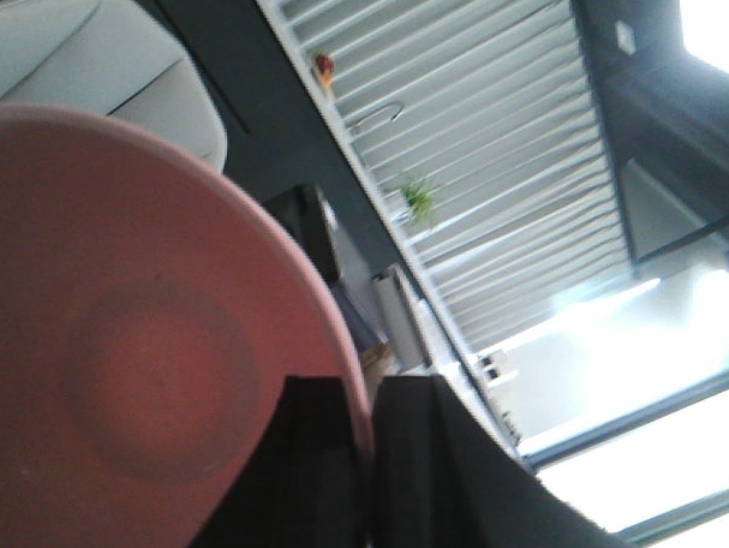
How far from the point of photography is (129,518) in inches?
6.80

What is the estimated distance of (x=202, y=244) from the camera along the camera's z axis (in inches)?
6.12

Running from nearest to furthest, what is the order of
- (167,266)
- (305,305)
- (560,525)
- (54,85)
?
(560,525) → (305,305) → (167,266) → (54,85)

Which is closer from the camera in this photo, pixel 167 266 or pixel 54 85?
pixel 167 266

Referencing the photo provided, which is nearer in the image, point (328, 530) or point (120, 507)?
point (328, 530)

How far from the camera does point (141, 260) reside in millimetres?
165

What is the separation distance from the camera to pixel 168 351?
175mm

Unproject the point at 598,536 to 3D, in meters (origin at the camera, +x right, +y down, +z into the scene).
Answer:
(0.028, 0.032, 0.073)

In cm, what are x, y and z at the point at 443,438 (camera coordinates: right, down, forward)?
(1.3, 2.7, 9.7)

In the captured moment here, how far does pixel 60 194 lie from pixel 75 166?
0.013 meters

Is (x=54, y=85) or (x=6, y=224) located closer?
(x=6, y=224)

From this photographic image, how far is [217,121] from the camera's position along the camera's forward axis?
112.0 cm

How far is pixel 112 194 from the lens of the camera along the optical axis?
0.477 ft

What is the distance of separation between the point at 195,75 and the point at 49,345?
3.222ft

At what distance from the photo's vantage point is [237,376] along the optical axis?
17.3 centimetres

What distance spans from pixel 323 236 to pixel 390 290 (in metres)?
0.541

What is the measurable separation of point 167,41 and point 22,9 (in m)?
0.250

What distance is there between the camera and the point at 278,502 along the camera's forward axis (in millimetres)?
85

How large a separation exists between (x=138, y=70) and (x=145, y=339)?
0.909 m

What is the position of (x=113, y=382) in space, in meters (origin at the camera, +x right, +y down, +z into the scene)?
(-0.075, 0.032, 0.177)

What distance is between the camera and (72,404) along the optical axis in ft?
0.584

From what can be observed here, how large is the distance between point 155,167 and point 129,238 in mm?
33

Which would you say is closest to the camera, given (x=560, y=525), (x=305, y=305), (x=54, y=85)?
(x=560, y=525)
